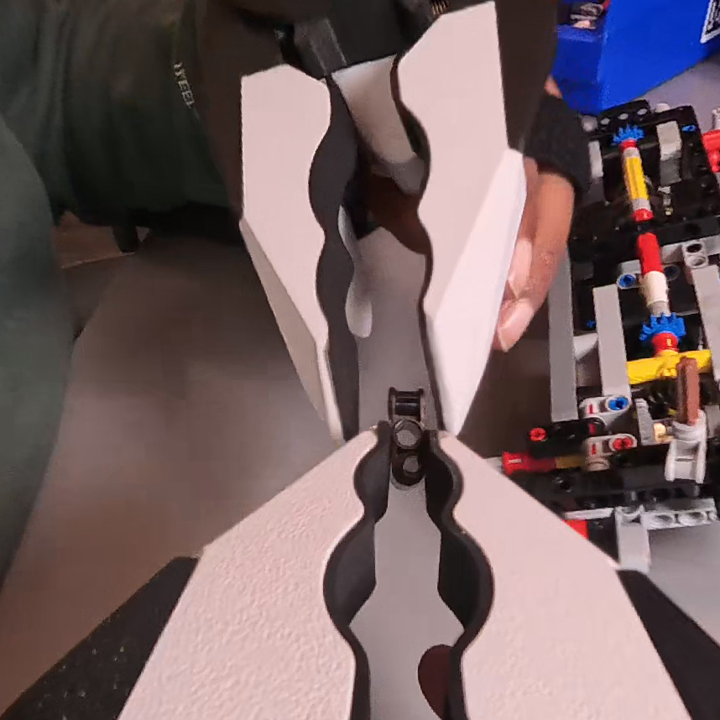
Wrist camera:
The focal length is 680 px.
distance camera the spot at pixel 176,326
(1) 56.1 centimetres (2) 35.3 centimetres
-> 2
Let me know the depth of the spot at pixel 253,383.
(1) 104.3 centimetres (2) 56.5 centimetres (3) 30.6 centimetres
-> 3
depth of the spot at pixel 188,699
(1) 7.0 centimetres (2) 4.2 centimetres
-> 1
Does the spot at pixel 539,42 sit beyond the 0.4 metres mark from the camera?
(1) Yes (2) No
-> 2
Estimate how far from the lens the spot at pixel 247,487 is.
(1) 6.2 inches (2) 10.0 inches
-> 2
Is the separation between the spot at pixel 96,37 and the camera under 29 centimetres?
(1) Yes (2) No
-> 2
